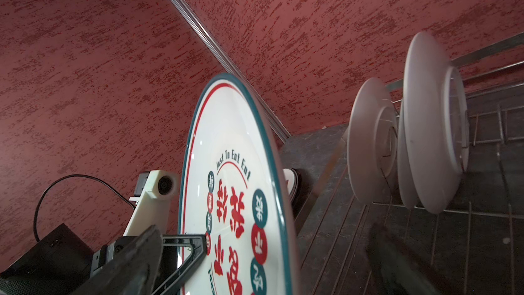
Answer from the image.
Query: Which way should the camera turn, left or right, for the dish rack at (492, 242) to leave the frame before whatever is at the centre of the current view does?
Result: Left.
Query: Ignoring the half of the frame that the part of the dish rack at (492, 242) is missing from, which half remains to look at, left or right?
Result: Right.
